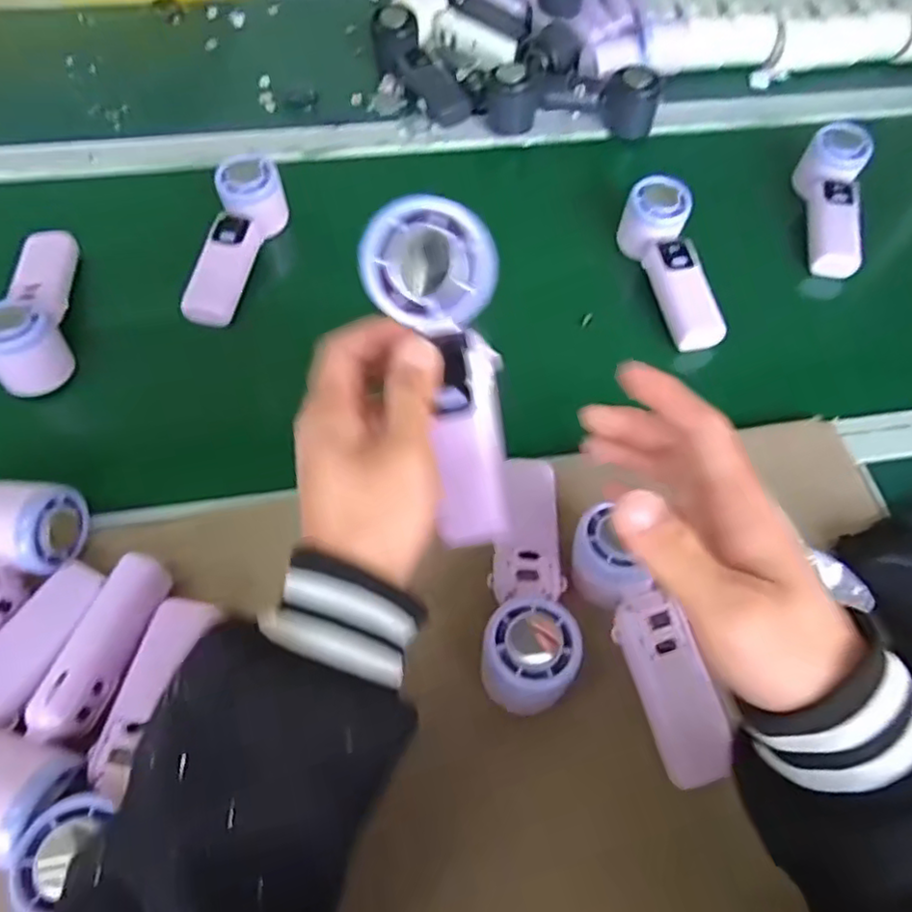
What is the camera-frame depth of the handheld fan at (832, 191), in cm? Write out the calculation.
Edge pixels: (838, 121), (823, 278)
Physical span across the view ≈ 15.7 cm
Span in the image = √((838 − 823)² + (278 − 121)²) = 158 px
Focal length ≈ 650 px
Depth = focal length × physical span / span in the image = 650 × 15.7 / 158 = 64.6 cm
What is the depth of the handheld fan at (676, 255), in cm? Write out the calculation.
Edge pixels: (643, 178), (690, 352)
Physical span across the view ≈ 16.2 cm
Span in the image = √((690 − 643)² + (352 − 178)²) = 180 px
Depth = focal length × physical span / span in the image = 650 × 16.2 / 180 = 58.5 cm
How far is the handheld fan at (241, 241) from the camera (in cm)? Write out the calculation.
Edge pixels: (260, 155), (215, 328)
Physical span across the view ≈ 15.9 cm
Span in the image = √((260 − 215)² + (328 − 155)²) = 179 px
Depth = focal length × physical span / span in the image = 650 × 15.9 / 179 = 57.7 cm
